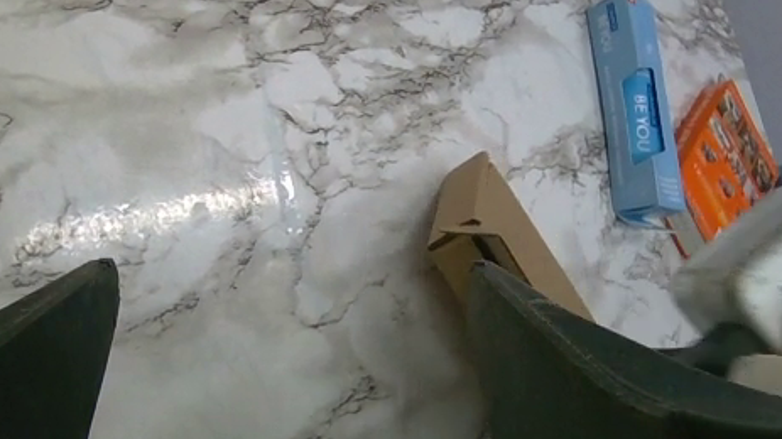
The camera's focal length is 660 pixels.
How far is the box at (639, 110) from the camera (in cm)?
47.4
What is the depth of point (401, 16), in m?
0.370
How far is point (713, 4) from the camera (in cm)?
65.1
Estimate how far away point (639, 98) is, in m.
0.462
